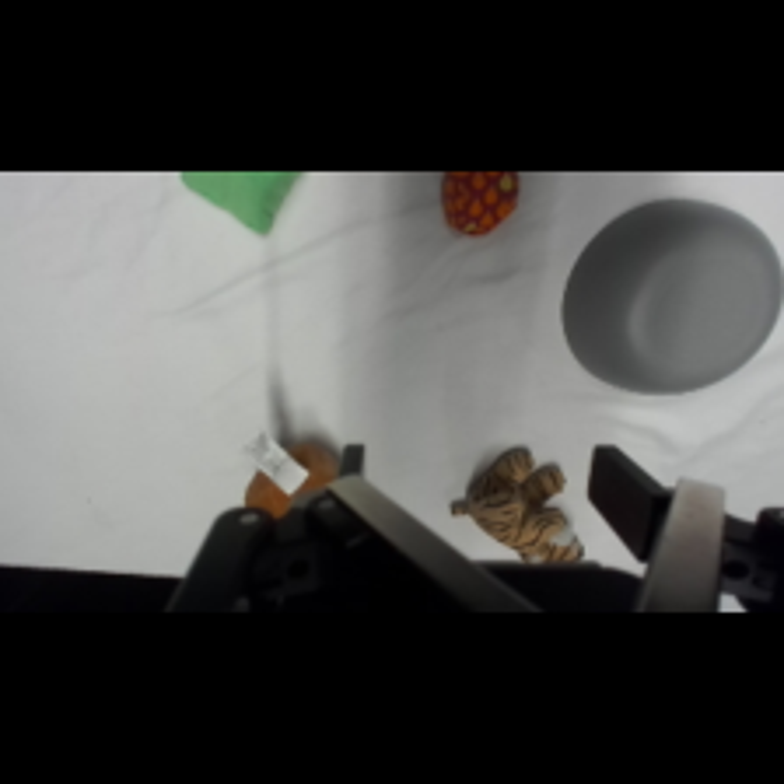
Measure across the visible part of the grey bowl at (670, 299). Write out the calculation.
True size ≈ 15.3 cm
Edges: (673, 201), (673, 390)
Size in the image = 390 − 201 = 189 px
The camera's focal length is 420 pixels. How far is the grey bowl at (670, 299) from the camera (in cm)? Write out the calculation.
Distance from the camera = focal length × true size ÷ size in the image = 420 × 15.3 ÷ 189 = 34.0 cm
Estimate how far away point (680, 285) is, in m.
0.33
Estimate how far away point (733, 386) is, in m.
0.41
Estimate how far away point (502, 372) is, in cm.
41.7
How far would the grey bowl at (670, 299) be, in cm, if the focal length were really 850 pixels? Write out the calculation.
Distance from the camera = focal length × true size ÷ size in the image = 850 × 15.3 ÷ 189 = 68.8 cm
